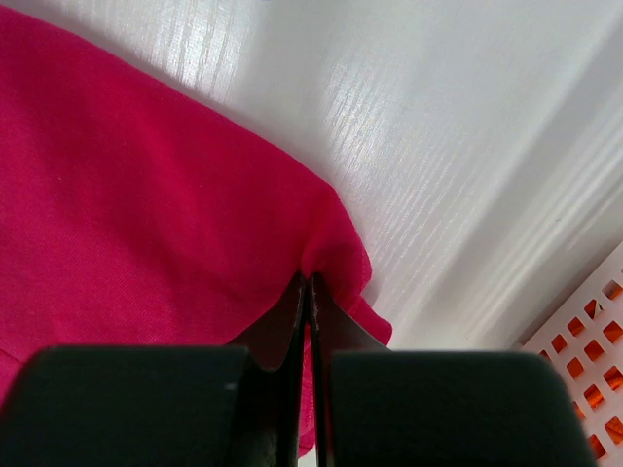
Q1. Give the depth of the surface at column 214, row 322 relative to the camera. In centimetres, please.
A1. 15.1 cm.

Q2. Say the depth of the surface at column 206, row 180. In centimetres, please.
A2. Roughly 12.6 cm from the viewpoint.

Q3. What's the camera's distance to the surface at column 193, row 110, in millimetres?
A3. I'd estimate 115 mm.

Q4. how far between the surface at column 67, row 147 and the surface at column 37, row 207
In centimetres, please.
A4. 2.4 cm

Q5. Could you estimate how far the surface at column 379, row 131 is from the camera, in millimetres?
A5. 129 mm or so.

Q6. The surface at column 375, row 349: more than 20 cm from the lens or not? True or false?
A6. false

